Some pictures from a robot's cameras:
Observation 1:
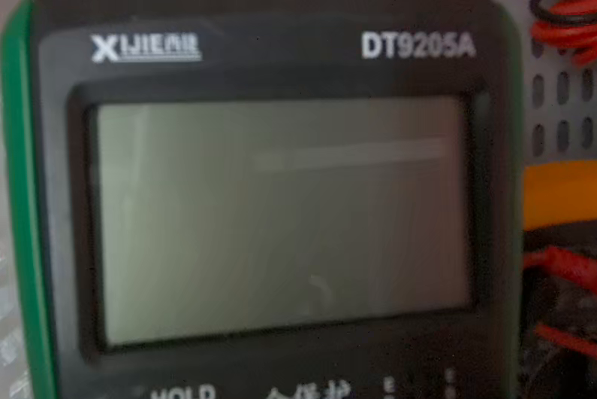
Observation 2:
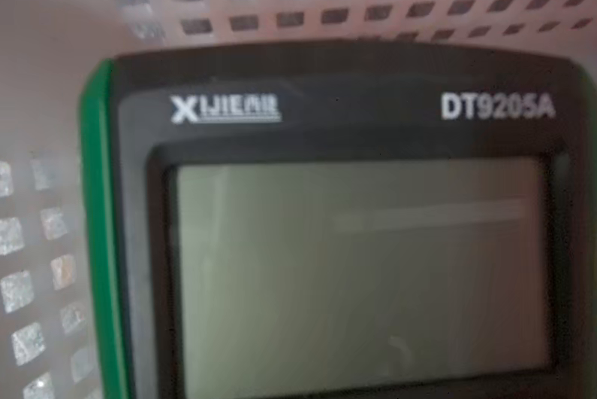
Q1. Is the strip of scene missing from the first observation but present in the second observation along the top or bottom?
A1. Top.

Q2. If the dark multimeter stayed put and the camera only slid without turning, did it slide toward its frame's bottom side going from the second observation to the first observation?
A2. Yes.

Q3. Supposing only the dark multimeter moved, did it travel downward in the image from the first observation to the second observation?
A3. Yes.

